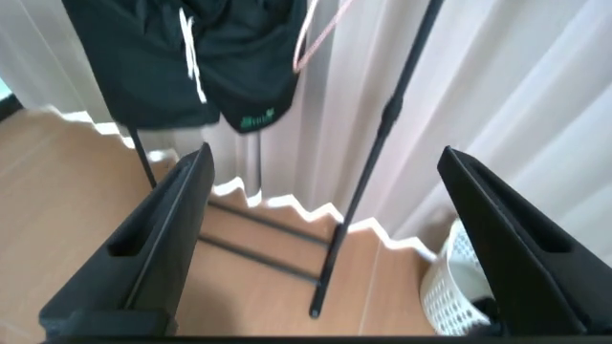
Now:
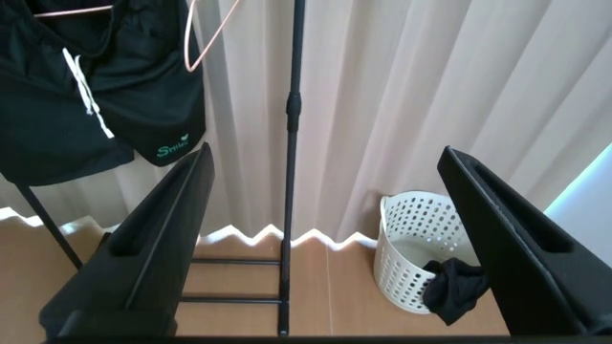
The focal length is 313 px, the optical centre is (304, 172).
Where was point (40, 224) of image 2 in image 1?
[133, 147]
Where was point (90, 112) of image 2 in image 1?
[191, 75]
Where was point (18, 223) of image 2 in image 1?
[117, 140]
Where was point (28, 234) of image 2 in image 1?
[122, 153]
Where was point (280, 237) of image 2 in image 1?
[337, 221]
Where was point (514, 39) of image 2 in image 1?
out of view
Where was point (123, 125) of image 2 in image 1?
[217, 91]
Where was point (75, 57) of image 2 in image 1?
[188, 19]
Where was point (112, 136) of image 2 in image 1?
[204, 99]
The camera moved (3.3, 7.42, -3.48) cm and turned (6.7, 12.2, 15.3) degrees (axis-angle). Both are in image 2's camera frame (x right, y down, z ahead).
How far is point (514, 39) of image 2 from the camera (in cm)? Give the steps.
Same point in image 1: out of view, so can't triangulate
Depth by eye ≈ 76.1 cm
